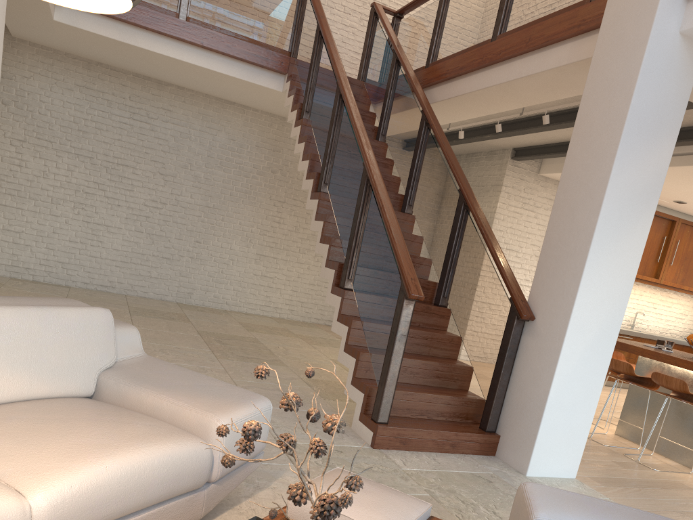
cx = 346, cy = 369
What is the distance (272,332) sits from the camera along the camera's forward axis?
7.65 metres

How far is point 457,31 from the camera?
5897 millimetres

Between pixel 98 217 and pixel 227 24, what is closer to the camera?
pixel 227 24

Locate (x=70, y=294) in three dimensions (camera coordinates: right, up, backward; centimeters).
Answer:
(-342, 93, -731)

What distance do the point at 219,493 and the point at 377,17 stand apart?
6673 millimetres

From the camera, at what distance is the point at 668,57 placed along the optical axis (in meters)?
3.53

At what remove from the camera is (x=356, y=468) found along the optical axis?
11.4 feet

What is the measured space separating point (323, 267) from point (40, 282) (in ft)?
15.3

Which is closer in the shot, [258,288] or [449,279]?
[449,279]

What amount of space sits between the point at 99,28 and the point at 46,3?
702 mm

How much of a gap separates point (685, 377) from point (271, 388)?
12.0 ft

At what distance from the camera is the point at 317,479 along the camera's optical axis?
7.01 feet

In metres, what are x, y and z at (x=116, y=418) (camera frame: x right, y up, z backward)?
(-0.87, -0.18, -2.23)

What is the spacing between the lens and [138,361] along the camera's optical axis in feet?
9.21

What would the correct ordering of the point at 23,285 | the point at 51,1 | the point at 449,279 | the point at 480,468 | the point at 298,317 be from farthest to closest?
the point at 298,317, the point at 23,285, the point at 449,279, the point at 480,468, the point at 51,1

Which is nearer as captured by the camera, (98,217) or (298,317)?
(98,217)

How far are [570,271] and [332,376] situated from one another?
8.72 feet

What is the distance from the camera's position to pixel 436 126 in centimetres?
543

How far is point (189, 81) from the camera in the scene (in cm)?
743

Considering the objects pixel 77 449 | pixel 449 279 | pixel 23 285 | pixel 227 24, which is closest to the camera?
pixel 77 449

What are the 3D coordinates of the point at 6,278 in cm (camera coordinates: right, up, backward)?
(-433, 116, -752)

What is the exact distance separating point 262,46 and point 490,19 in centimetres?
267

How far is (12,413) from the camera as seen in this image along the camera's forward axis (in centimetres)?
212
